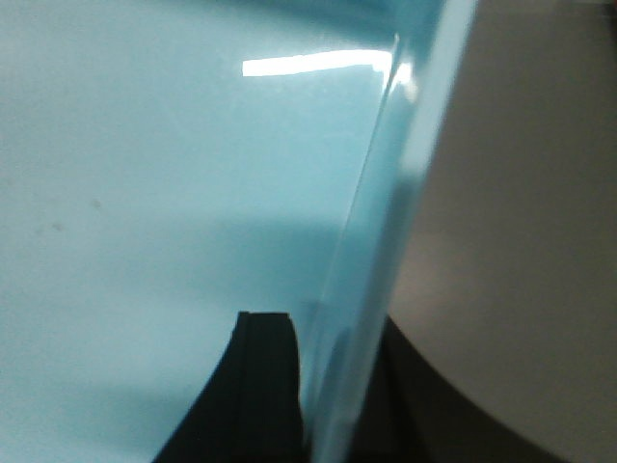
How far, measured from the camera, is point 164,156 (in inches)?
6.05

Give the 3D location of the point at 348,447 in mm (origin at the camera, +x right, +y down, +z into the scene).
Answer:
(6, 34, 70)

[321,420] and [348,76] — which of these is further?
[348,76]

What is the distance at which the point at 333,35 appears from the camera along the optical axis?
0.14m

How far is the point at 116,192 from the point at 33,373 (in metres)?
0.07

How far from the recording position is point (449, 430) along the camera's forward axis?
0.209 feet

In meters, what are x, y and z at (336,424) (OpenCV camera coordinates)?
(0.005, 0.033, 0.075)

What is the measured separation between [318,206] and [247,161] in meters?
0.03

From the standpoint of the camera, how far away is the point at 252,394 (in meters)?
0.08

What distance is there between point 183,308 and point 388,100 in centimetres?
9.4

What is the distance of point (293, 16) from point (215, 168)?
0.05 m

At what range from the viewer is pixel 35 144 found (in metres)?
0.15

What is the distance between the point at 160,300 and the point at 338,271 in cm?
6.0

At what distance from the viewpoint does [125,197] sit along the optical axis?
0.15 metres

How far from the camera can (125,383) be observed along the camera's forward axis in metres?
0.16

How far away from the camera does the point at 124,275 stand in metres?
0.16

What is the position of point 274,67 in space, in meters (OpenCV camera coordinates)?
(-0.010, -0.045, 0.146)

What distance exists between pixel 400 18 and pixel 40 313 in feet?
0.48

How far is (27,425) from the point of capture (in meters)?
0.16

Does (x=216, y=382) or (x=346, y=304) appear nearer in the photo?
(x=216, y=382)
